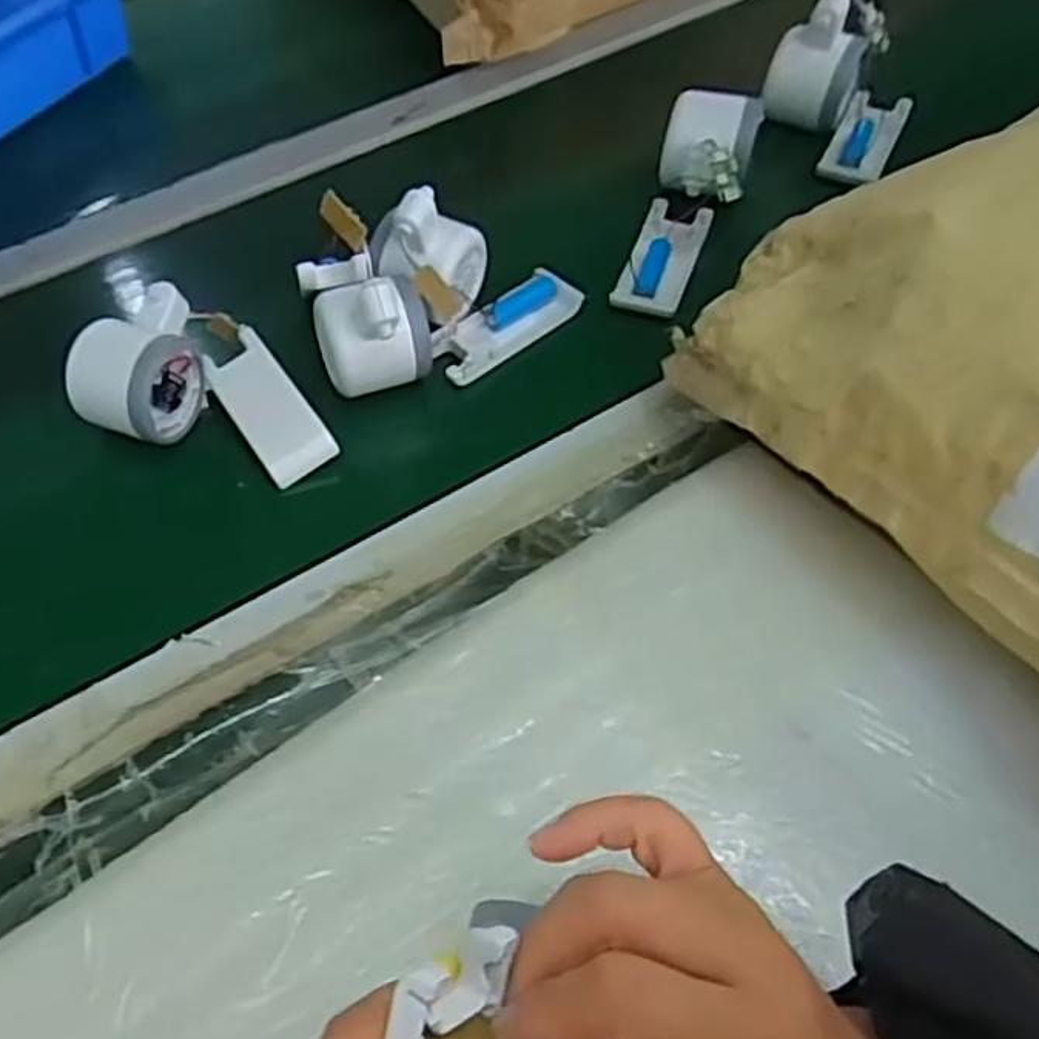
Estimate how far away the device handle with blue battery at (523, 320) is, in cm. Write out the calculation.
Endpoints: (448, 378), (579, 290)
Physical size ≈ 9.4 cm
Size in the image = √((579 − 448)² + (378 − 290)²) = 158 px
Focal length ≈ 900 px
Distance = focal length × physical size / size in the image = 900 × 9.4 / 158 = 53.5 cm
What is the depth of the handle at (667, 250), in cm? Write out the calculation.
Endpoints: (668, 199), (623, 309)
Physical size ≈ 7.4 cm
Size in the image = √((668 − 623)² + (309 − 199)²) = 119 px
Distance = focal length × physical size / size in the image = 900 × 7.4 / 119 = 56.0 cm
